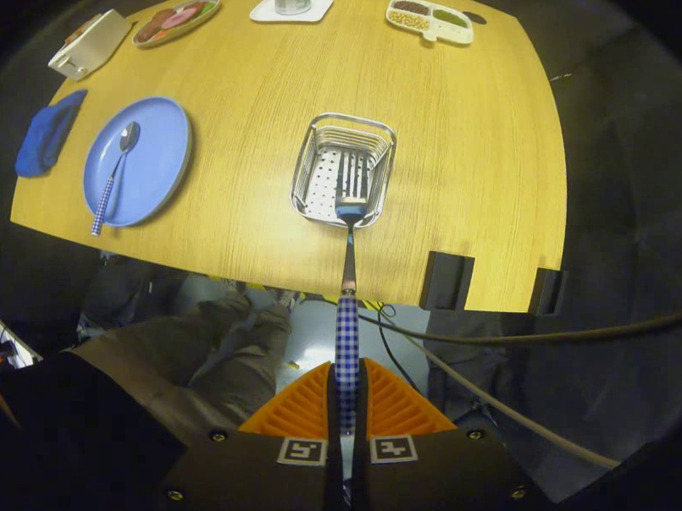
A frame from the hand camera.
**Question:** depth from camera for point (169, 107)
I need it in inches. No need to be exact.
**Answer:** The camera is 11 inches from point (169, 107).

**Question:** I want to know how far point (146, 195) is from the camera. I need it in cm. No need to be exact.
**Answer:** 30 centimeters.

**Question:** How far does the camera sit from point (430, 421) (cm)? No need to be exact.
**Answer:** 8 centimeters.

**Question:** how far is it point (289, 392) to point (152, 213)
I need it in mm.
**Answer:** 311 millimeters

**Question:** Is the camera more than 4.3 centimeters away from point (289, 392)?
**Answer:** yes

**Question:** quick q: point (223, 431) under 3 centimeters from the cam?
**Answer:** no

